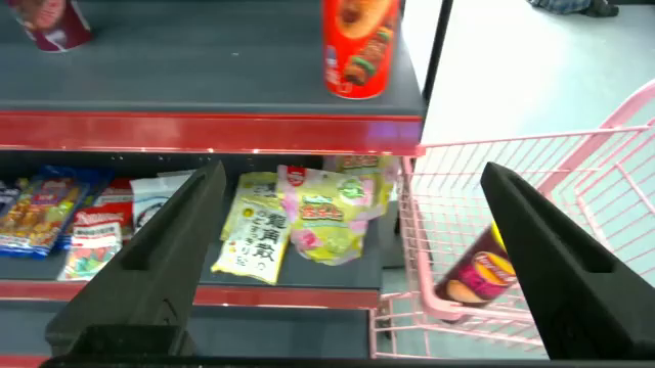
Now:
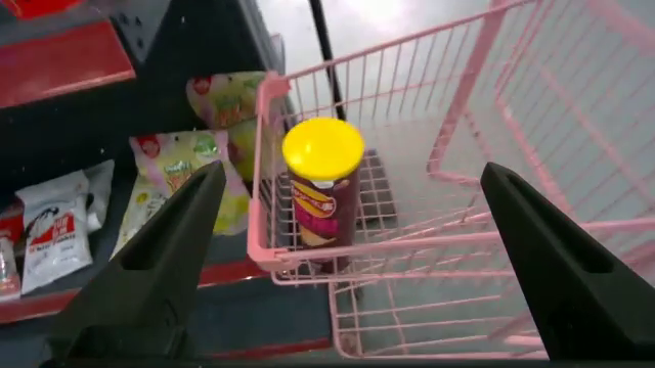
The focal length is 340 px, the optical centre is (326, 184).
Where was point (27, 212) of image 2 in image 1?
[136, 201]
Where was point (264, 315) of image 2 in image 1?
[305, 338]
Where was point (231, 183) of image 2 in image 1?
[358, 223]
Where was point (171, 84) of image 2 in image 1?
hidden
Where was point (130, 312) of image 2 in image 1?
on the gripper
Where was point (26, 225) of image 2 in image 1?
[136, 214]
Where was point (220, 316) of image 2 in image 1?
[261, 330]
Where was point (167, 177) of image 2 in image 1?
[302, 205]
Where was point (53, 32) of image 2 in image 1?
[375, 115]
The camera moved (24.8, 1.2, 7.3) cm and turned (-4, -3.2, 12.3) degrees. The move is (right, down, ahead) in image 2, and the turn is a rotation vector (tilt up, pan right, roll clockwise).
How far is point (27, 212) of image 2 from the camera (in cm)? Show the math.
Same point in image 1: (136, 201)
Lens distortion: small
With the camera's turn undone = (136, 201) rotated by (4, 3.2, -12.3) degrees = (166, 214)
Shift in x = 166 - 27 = 139 px
Pixels from centre = 166 - 326 = -160 px
Depth = (focal length * move right - pixels from centre * move ahead) / shift = (340 * 24.8 - (-160) * 7.3) / 139 = (8432 - (-1168)) / 139 = 9600 / 139 = 69.1 cm
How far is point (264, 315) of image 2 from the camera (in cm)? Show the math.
Same point in image 1: (305, 338)
Lens distortion: small
With the camera's turn undone = (305, 338) rotated by (4, 3.2, -12.3) degrees = (354, 309)
Shift in x = 354 - 264 = 90 px
Pixels from centre = 354 - 326 = 28 px
Depth = (focal length * move right - pixels from centre * move ahead) / shift = (340 * 24.8 - 28 * 7.3) / 90 = (8432 - 204.4) / 90 = 8227.6 / 90 = 91.4 cm
